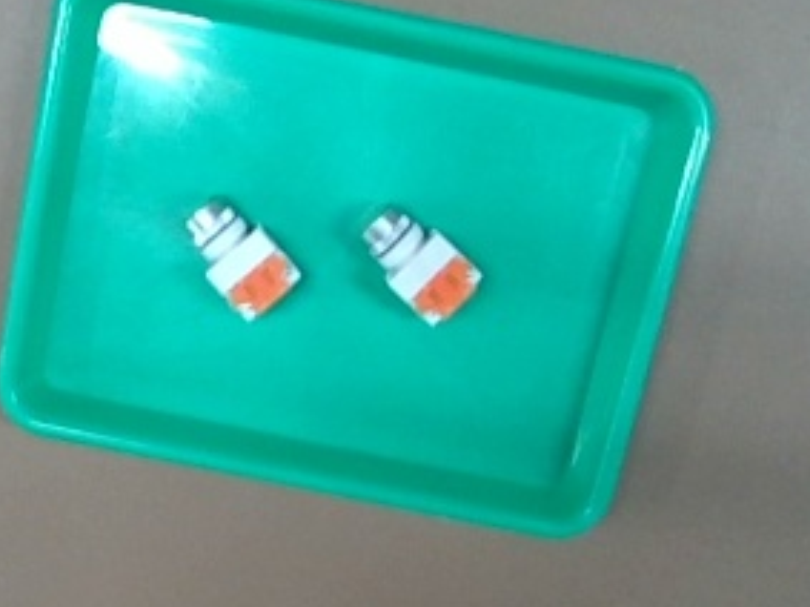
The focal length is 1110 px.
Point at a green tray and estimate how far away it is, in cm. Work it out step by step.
Location: (307, 110)
Opposite edges: (30, 185), (661, 311)
Size in pixels = sqrt((661 - 30)**2 + (311 - 185)**2) = 643 px
True size ~ 33.5 cm
Distance from the camera = focal length * true size / size in pixels = 1110 * 33.5 / 643 = 57.8 cm
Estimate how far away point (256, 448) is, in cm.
60.9
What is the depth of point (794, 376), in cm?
60.6
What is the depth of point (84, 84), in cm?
57.9
